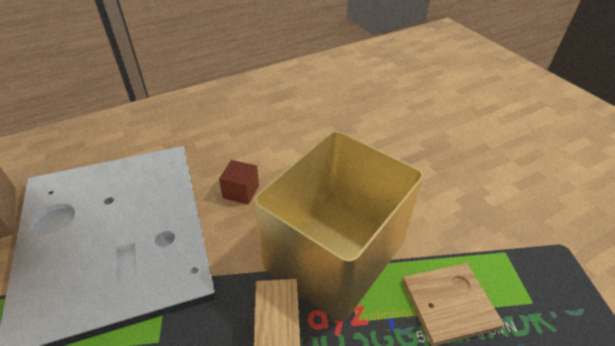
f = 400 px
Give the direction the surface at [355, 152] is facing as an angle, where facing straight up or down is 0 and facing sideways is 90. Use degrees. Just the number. 90
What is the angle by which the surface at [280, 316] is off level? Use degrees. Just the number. 0
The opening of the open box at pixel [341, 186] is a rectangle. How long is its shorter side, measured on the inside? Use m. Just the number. 0.095
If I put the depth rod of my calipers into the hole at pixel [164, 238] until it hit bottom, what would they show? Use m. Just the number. 0.011
